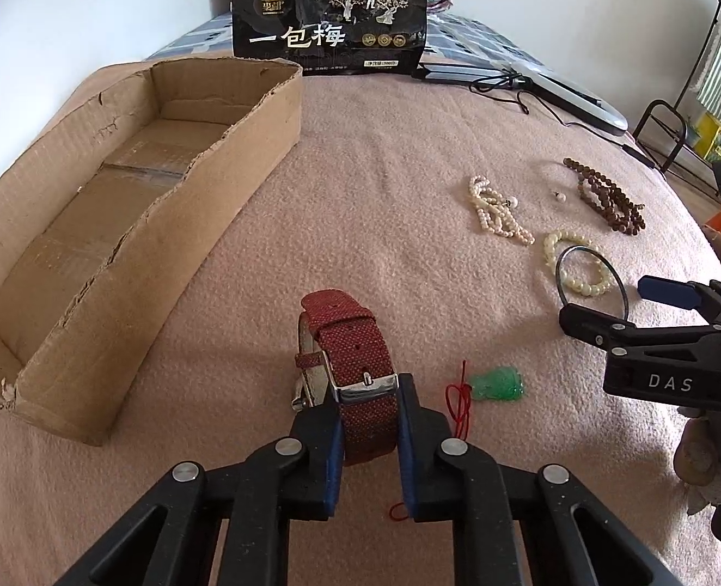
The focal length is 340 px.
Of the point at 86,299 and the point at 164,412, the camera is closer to the point at 86,299.
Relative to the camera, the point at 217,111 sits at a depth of 238mm.
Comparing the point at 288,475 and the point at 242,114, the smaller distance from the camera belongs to the point at 288,475.
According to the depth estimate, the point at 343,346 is 100mm from the camera.
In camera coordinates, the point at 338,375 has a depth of 96mm.
